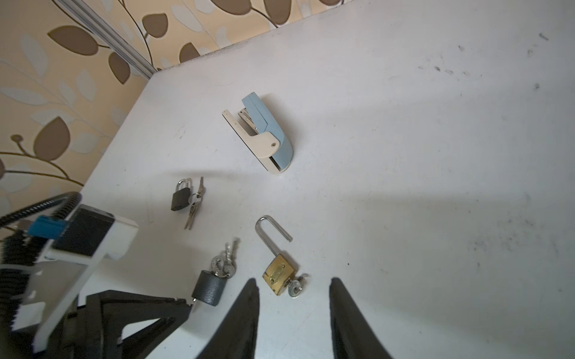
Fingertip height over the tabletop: 4.8 inches
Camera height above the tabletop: 8.7 inches
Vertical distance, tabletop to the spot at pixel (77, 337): 4.6 inches
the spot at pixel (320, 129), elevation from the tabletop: 0.0 inches
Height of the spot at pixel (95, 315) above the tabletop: 4.1 inches
